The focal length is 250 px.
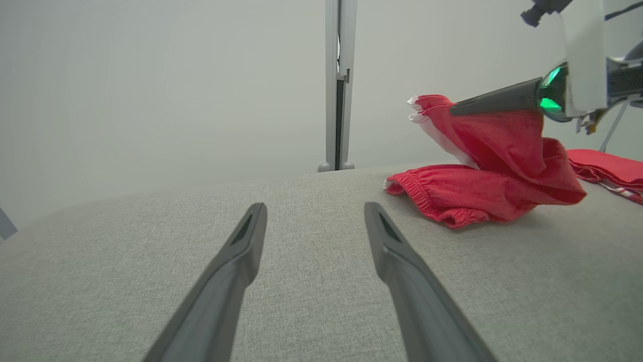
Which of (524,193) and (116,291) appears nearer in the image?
(116,291)

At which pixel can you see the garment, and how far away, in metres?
(472, 193), 0.267 metres

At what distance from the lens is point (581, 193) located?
0.798 feet

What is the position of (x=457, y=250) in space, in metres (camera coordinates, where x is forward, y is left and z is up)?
(0.248, -0.140, -0.059)

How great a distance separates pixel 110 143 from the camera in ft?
2.043

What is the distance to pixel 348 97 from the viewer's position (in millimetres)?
680

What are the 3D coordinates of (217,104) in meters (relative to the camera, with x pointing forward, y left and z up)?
(0.630, 0.265, 0.227)

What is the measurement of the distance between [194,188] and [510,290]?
0.431m

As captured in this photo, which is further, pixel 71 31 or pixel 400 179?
pixel 71 31

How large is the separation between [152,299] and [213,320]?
20.3 cm

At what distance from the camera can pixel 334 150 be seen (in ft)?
2.525

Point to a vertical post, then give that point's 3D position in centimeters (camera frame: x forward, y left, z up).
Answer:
(337,85), at (67.4, -4.8, 29.3)

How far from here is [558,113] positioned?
20.3cm

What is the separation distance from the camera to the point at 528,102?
21.8 cm

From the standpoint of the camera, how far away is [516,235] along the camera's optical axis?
263 millimetres

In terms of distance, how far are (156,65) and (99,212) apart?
0.393 m

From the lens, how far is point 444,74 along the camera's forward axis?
688 millimetres

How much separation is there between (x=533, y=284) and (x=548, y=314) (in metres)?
0.029

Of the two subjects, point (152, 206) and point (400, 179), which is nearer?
point (400, 179)
